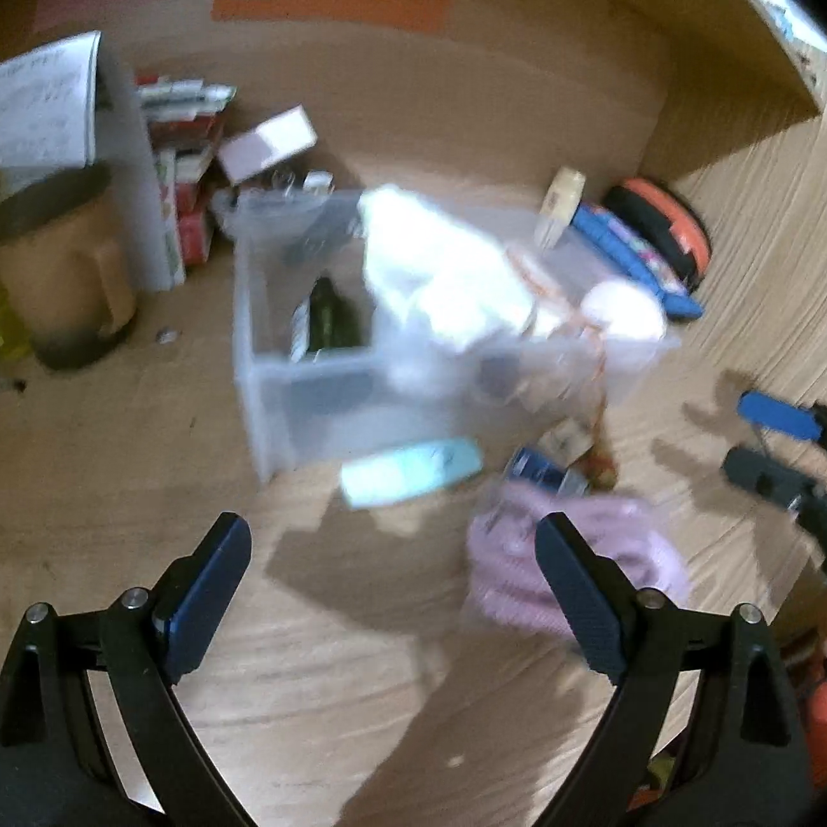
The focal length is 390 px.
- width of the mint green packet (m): 0.025
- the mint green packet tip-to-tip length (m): 0.072
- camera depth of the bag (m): 0.153
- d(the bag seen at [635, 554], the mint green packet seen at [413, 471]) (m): 0.118
